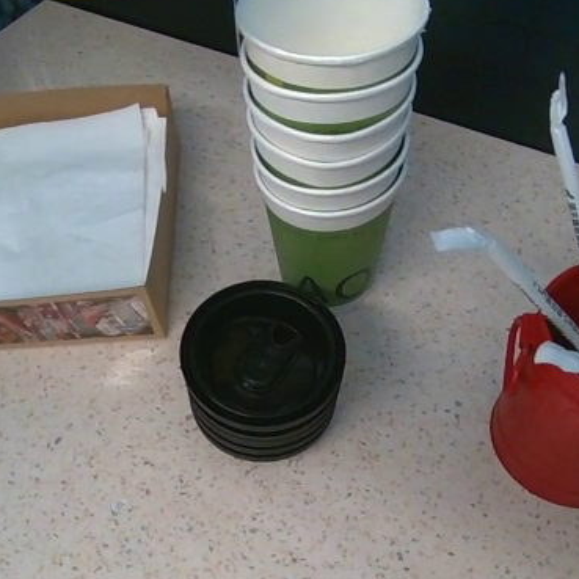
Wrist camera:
Question: Would a person carrying the black lid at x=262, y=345 over to the red cup have to move it toward the right or the left side of the photo? Format: JSON
Answer: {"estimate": "right"}

Question: Would the robot find the black lid too wide for its fingers, which open to 4 centimetres? Format: JSON
Answer: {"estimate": true}

Question: The black lid remains still. In the picture, must the red cup travel down or up to get to it? Format: JSON
Answer: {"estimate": "up"}

